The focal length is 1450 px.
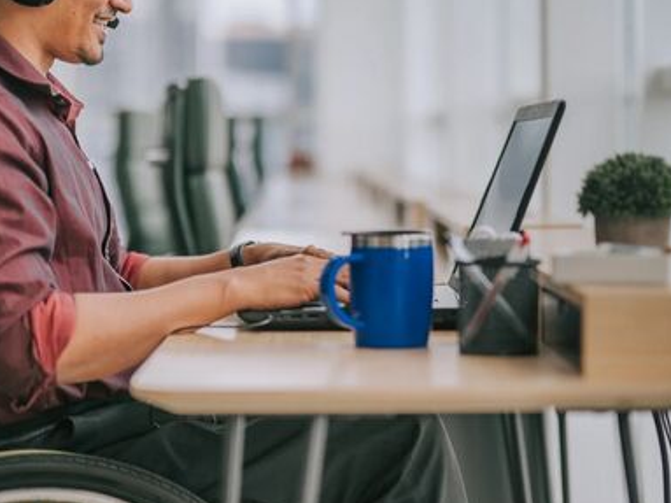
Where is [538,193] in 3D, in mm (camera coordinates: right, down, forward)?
(497, -142, 3523)

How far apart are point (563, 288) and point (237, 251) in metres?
0.81

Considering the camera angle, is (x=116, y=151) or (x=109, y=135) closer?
(x=116, y=151)

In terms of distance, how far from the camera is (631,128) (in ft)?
10.0

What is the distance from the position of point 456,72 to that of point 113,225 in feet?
12.1

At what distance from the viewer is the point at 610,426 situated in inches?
123

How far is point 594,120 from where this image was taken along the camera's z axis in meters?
3.14

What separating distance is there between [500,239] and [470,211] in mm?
2184

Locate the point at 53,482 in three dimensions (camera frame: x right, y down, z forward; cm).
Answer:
(-29, 23, 149)

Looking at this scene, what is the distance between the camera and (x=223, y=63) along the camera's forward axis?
382 inches

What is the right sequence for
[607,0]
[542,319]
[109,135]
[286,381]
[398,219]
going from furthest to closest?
1. [109,135]
2. [398,219]
3. [607,0]
4. [542,319]
5. [286,381]

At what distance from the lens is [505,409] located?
1.29 m

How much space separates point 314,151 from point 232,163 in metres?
4.05

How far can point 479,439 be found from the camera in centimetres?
248

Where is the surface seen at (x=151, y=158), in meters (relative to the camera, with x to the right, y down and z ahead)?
(-0.53, -0.27, 4.19)

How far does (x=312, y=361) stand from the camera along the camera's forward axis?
4.75ft

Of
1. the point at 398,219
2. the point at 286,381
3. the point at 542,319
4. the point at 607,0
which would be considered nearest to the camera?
the point at 286,381

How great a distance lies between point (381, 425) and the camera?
1.69m

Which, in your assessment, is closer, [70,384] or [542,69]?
[70,384]

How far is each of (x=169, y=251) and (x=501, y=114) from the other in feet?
4.07

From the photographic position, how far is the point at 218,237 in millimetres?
4050

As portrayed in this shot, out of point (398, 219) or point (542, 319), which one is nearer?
point (542, 319)

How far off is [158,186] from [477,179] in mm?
1151
